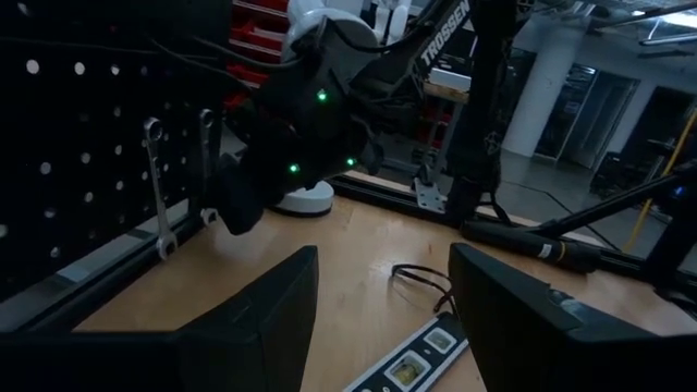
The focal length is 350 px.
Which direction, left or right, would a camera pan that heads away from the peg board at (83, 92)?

Right.

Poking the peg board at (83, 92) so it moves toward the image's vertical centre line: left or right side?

Left.

